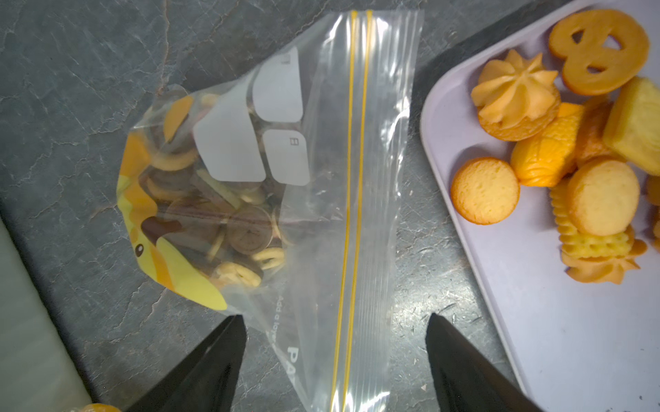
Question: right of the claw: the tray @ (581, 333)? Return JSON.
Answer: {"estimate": true}

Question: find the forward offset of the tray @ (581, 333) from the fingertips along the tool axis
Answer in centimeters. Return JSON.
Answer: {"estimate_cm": 4.6}

